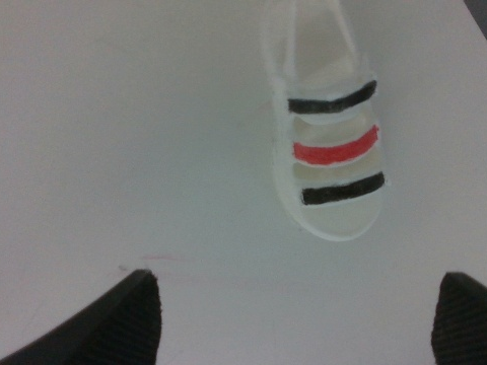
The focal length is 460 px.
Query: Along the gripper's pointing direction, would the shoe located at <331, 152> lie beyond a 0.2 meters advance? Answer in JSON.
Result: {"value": false}
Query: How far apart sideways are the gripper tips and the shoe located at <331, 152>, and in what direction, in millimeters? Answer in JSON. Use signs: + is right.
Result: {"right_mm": 22}
